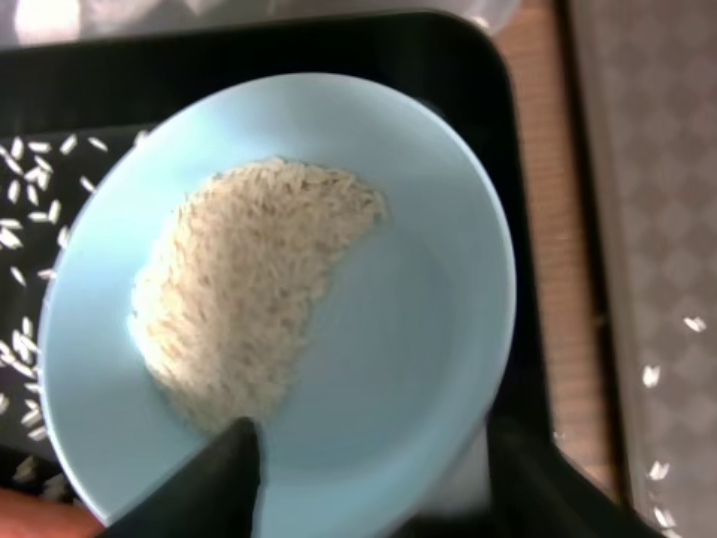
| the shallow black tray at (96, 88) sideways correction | Left 91 mm |
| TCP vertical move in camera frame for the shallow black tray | Up |
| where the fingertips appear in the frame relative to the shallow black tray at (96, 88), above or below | Below |
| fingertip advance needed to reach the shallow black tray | 95 mm |
